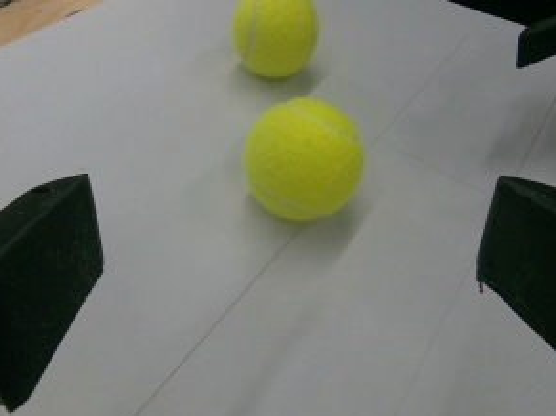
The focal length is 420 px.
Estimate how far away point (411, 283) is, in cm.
22.7
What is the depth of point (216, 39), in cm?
36.7
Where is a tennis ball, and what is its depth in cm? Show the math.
Pixel: (304, 155)
Edge pixels: (246, 178), (359, 140)
Span in the image = √((359 − 246)² + (178 − 140)²) = 119 px
Physical span ≈ 6.1 cm
Depth = focal length × physical span ÷ span in the image = 420 × 6.1 ÷ 119 = 21.5 cm
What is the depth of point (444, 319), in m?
0.215
